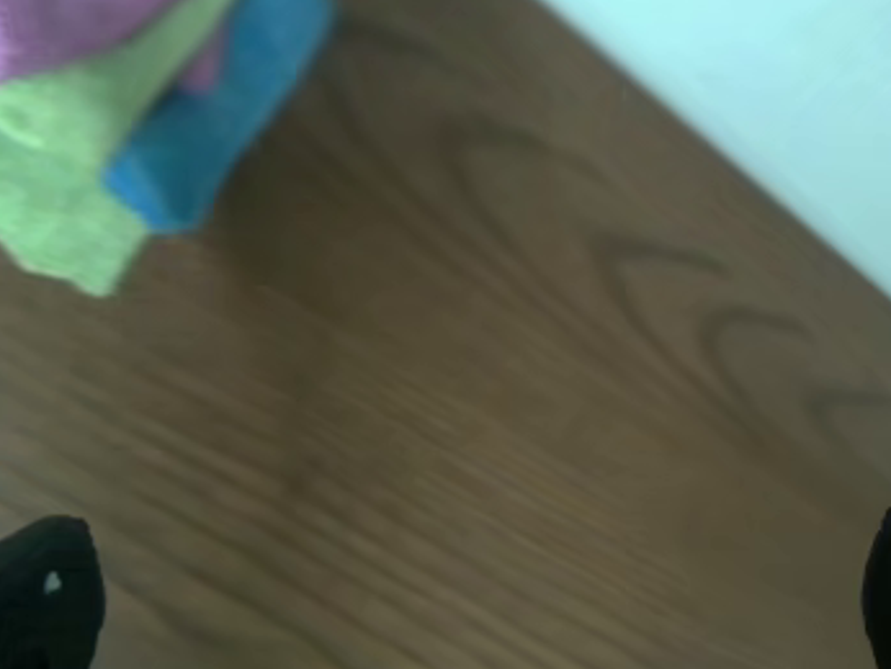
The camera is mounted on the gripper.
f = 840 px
Am I to the right of the green cloth at (39, 204), meaning I should slide left? True or false?
Answer: true
Tell me the along-axis distance from the gripper's tips to the green cloth at (39, 204). In m, please. Round it.
Answer: About 0.20 m along the axis.
